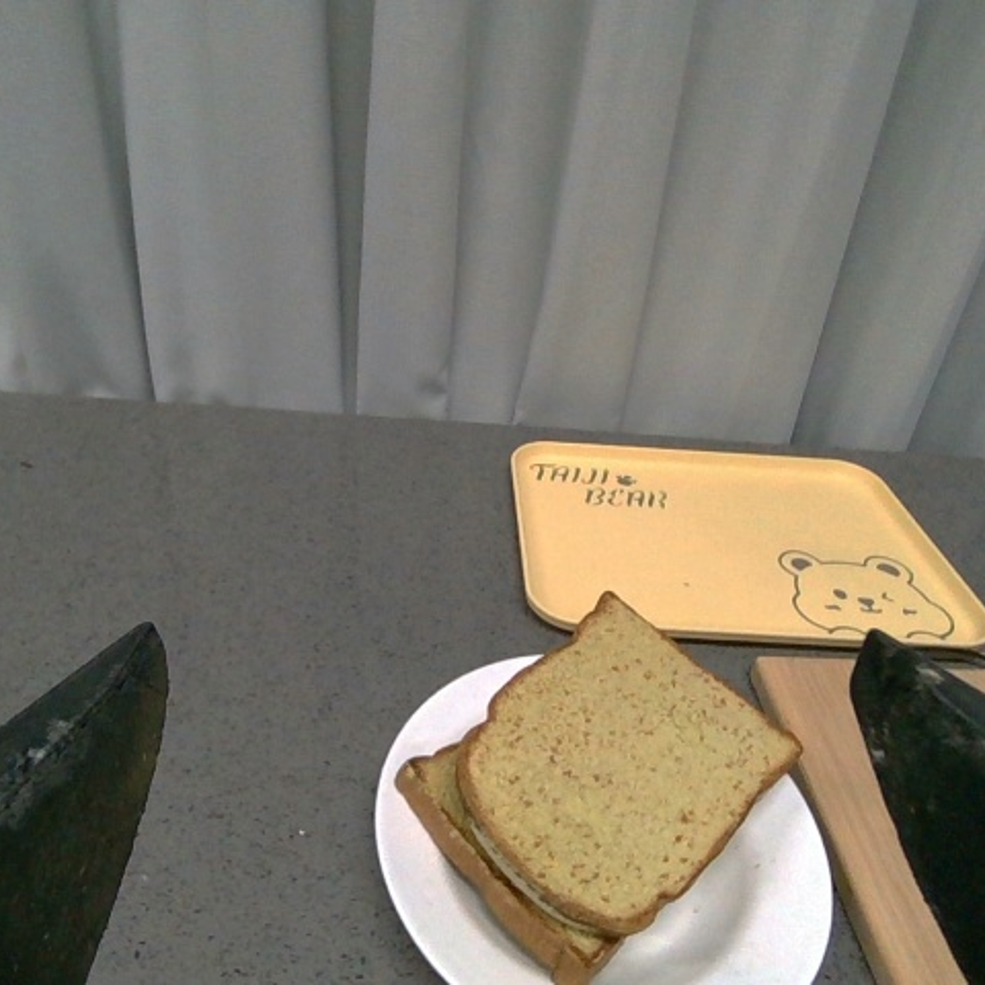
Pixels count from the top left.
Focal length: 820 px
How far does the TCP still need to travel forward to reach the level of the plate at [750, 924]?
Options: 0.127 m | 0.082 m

0.127 m

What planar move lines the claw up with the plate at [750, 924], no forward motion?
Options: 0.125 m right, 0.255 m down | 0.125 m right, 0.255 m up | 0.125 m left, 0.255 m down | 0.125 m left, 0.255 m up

0.125 m right, 0.255 m down

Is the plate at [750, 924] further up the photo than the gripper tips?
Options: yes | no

no

